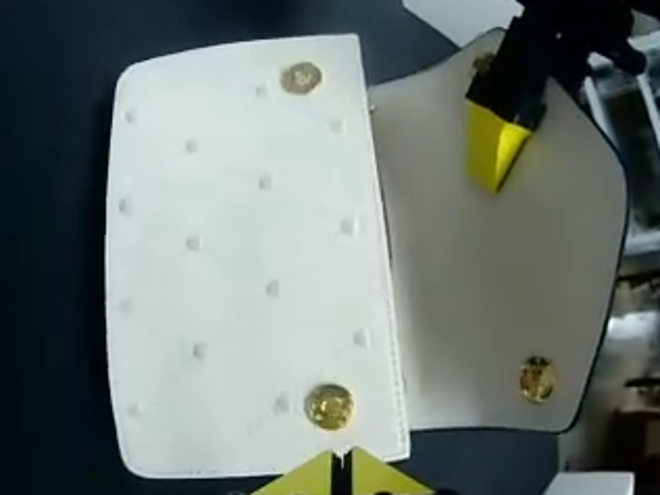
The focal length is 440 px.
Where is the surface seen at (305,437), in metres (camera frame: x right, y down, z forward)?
(-0.010, 0.075, 0.163)

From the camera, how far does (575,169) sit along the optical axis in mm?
158

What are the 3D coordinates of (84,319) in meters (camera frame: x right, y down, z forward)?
(-0.126, 0.034, 0.198)

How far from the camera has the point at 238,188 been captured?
188 millimetres

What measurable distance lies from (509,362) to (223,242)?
0.135 m

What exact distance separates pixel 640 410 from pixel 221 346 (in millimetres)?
3442

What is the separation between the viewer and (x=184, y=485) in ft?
0.696

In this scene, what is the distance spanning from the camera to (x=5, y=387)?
16.0 cm

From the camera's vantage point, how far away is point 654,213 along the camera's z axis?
2.012m

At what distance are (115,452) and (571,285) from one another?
23.1 cm

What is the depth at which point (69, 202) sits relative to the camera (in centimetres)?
20.3

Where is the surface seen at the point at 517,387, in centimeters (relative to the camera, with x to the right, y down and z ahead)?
(8.2, 6.1, 17.3)

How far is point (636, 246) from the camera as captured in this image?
186.0 centimetres

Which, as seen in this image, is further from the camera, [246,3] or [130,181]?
[246,3]

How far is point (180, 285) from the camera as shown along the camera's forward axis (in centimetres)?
17.8

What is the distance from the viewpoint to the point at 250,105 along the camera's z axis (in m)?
0.197

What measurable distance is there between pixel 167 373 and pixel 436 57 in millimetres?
530

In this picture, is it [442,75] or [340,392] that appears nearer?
[340,392]

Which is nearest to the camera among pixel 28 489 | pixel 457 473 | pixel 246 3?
pixel 28 489

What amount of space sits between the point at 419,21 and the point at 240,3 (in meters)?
0.313

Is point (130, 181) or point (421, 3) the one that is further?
point (421, 3)

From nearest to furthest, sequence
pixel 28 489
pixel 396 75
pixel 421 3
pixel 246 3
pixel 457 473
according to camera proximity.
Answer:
pixel 28 489 → pixel 246 3 → pixel 457 473 → pixel 396 75 → pixel 421 3

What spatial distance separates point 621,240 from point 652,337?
321.7 cm
